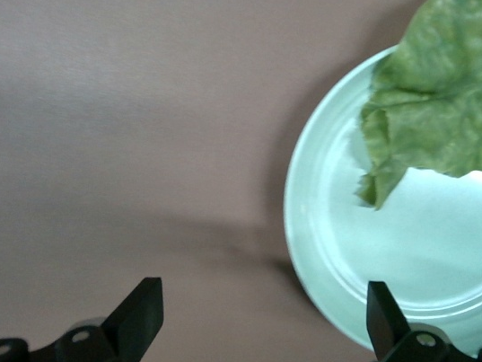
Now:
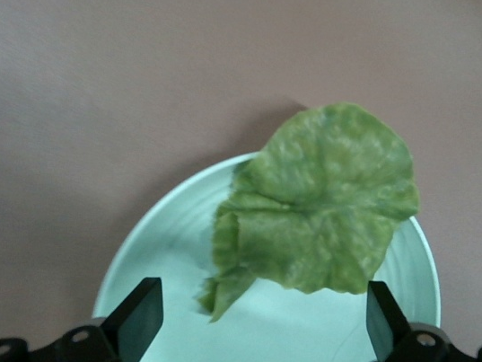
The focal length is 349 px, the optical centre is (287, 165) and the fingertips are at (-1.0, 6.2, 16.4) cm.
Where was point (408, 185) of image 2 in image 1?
out of view
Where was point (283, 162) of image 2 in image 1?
[421, 50]
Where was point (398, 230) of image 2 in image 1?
out of view
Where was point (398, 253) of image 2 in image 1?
out of view
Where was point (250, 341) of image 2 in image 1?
[411, 225]
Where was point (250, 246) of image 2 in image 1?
[400, 138]
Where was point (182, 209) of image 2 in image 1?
[332, 116]
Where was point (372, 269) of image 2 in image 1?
out of view
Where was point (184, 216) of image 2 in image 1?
[334, 122]
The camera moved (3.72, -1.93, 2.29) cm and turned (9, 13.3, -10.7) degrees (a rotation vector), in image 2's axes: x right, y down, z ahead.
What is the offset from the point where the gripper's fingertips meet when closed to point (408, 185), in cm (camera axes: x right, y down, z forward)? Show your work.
Same point in image 1: out of view, so can't triangulate
Estimated depth ≈ 20.5 cm
Right of the camera = (x - centre x) × depth / focal length = (408 - 287) × 20.5 / 349 = 7.1 cm
Down from the camera = (y - centre y) × depth / focal length = (185 - 165) × 20.5 / 349 = 1.2 cm
From the fingertips = (right, down, depth) - fingertips = (7.1, 1.2, 20.5) - (-1.0, 6.2, 16.4) = (8.1, -5.0, 4.1) cm
Would closing now pinch that exact spot? no
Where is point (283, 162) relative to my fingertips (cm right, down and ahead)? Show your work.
Same point in image 1: (421, 50)
Lens distortion: small
With the camera's turn undone = (421, 50) rotated by (-9, -13.3, 10.7) degrees = (344, 130)
Shift in x = 344 - 283 = 61 px
Pixels from centre = 344 - 287 = 57 px
Depth = (focal length × move right - pixels from centre × move ahead) / shift = (349 × 3.72 - 57 × 2.29) / 61 = (1298.28 - 130.53) / 61 = 1167.75 / 61 = 19.1 cm
Right of the camera = (x - centre x) × depth / focal length = (283 - 287) × 19.1 / 349 = -0.2 cm
Down from the camera = (y - centre y) × depth / focal length = (162 - 165) × 19.1 / 349 = -0.2 cm
From the fingertips = (right, down, depth) - fingertips = (-0.2, -0.2, 19.1) - (-1.0, 6.2, 16.4) = (0.8, -6.4, 2.7) cm
Would closing now pinch that exact spot? no
